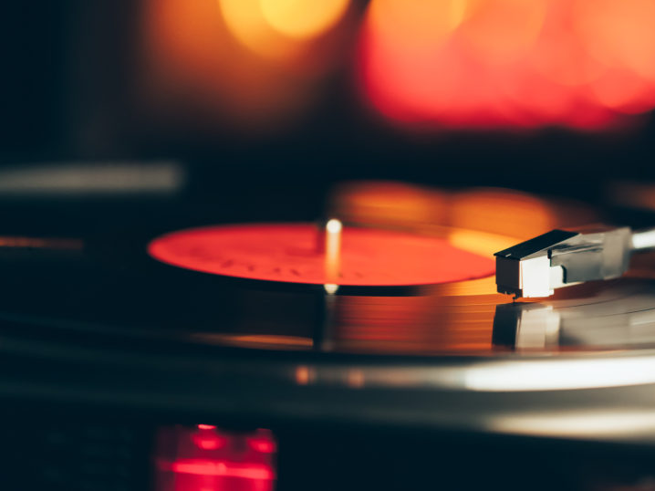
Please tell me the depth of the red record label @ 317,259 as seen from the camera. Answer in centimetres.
37.9 centimetres
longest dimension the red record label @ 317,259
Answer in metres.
0.100 metres
